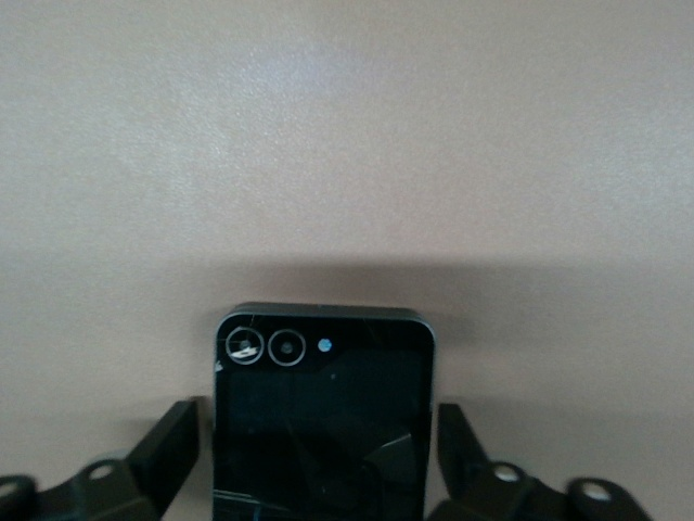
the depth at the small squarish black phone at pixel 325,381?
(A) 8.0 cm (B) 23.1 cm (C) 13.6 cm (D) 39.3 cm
C
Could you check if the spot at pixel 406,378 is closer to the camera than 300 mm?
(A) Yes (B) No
A
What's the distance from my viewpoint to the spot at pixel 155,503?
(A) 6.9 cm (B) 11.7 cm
B
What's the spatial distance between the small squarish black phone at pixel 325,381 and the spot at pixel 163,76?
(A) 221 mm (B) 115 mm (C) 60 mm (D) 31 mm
B
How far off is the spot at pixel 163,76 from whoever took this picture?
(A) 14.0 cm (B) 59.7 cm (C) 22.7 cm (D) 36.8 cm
A
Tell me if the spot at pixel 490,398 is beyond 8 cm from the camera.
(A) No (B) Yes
B
